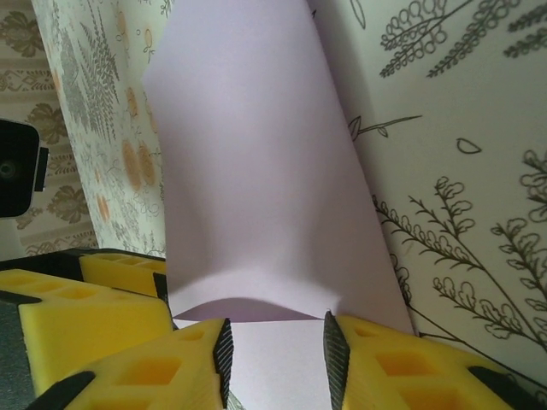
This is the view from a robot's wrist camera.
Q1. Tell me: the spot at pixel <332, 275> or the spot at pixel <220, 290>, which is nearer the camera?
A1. The spot at pixel <332, 275> is in front.

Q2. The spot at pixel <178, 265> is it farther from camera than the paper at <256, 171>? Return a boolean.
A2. True

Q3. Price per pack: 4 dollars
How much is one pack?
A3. 4 dollars

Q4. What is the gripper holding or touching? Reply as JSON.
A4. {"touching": "pale purple paper"}

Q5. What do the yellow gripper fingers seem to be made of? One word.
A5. Plastic

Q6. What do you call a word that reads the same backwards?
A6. A palindrome

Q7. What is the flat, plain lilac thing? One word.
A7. Paper

